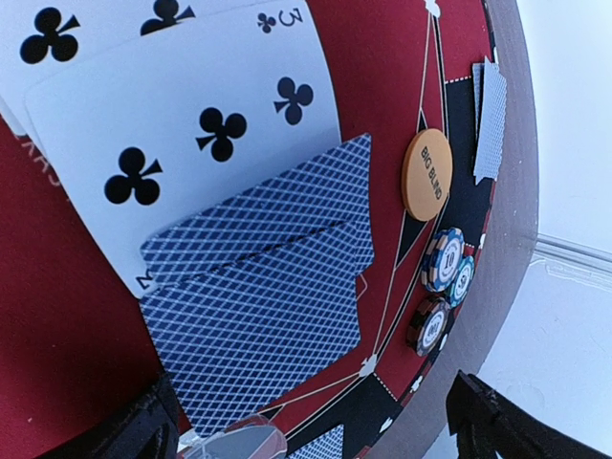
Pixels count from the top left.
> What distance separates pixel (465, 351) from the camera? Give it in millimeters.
about 317 mm
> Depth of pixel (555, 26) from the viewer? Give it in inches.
about 9.7 in
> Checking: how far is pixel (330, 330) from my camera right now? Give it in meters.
about 0.134 m
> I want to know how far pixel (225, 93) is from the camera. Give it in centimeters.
about 8.0 cm
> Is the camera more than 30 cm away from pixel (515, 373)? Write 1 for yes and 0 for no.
1
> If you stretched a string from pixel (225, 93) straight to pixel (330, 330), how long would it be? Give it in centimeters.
about 10.2 cm
